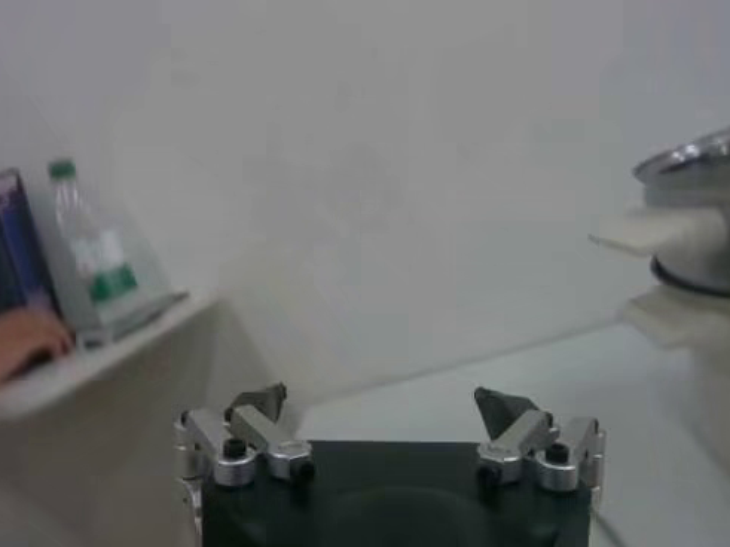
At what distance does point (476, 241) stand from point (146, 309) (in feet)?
1.50

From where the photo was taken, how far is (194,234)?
0.72 metres

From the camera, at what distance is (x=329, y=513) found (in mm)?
131

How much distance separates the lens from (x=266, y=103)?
664 millimetres

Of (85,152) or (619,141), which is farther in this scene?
(85,152)

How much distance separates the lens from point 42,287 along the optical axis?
74.7 centimetres

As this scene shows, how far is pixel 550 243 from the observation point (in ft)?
2.09

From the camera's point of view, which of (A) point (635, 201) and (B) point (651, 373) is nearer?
(B) point (651, 373)

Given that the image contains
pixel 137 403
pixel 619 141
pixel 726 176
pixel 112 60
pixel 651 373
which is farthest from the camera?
pixel 137 403

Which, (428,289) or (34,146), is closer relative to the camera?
(428,289)

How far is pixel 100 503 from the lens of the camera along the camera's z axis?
0.85 meters

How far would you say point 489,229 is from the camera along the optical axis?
647 millimetres

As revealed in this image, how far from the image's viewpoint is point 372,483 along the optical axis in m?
0.14

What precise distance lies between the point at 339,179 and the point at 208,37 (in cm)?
26.0

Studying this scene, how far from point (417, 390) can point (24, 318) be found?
46.7 cm

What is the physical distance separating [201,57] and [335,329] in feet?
1.38

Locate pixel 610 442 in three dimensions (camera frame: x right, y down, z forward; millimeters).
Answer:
(213, 146, 421)

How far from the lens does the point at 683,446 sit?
1.262 ft

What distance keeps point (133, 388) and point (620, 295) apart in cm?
74.5

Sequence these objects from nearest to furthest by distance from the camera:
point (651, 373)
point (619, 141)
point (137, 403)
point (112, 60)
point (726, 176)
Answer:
1. point (726, 176)
2. point (651, 373)
3. point (619, 141)
4. point (112, 60)
5. point (137, 403)

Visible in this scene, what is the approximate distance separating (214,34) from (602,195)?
0.55 m

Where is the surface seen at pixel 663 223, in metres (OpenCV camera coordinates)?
(0.177, -0.029, 0.287)

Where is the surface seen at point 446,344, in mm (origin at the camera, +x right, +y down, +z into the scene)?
(114, 99, 684)
